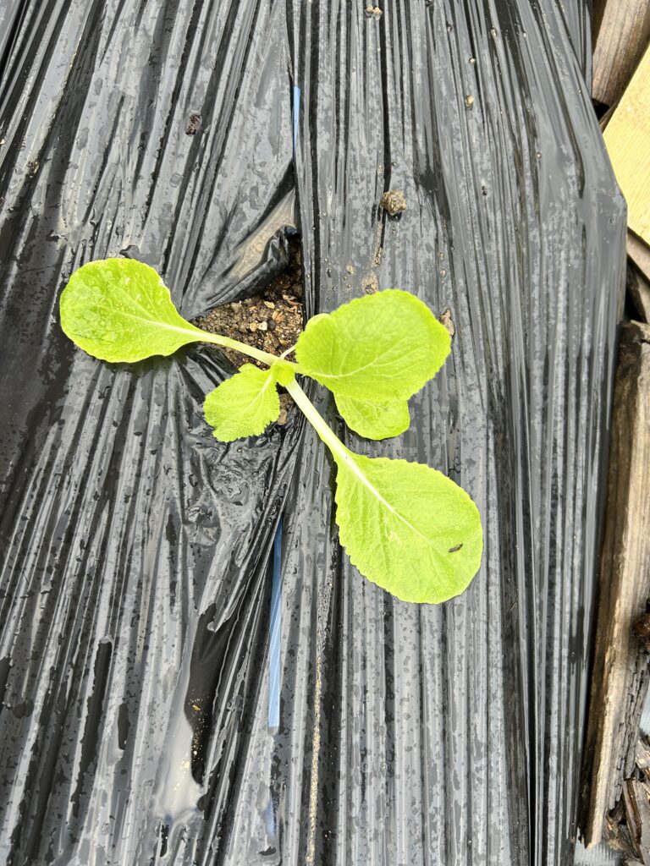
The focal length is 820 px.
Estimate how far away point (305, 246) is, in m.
0.328
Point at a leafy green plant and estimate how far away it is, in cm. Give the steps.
Position in the image: (362, 387)
Edges: (92, 262), (480, 529)
Apparent size = sqrt((480 - 92)^2 + (529 - 262)^2) = 471 px
True size ≈ 16.8 cm
Depth = focal length * true size / apparent size = 820 * 16.8 / 471 = 29.2 cm
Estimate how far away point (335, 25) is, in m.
0.337
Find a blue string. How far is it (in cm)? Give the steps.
Position in the image: (276, 634)
Edges: (272, 726), (281, 517)
Apparent size = sqrt((281 - 272)^2 + (726 - 517)^2) = 209 px
True size ≈ 8.1 cm
Depth = focal length * true size / apparent size = 820 * 8.1 / 209 = 31.8 cm
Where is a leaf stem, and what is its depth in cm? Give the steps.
Position in the image: (245, 349)
Edges: (196, 329), (297, 367)
Apparent size = sqrt((297 - 196)^2 + (367 - 329)^2) = 108 px
True size ≈ 4.0 cm
Depth = focal length * true size / apparent size = 820 * 4.0 / 108 = 30.4 cm
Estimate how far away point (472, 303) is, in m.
0.346
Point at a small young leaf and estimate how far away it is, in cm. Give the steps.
Position in the image: (373, 353)
Edges: (308, 375), (446, 330)
Apparent size = sqrt((446 - 308)^2 + (375 - 330)^2) = 145 px
True size ≈ 5.0 cm
Depth = focal length * true size / apparent size = 820 * 5.0 / 145 = 28.3 cm
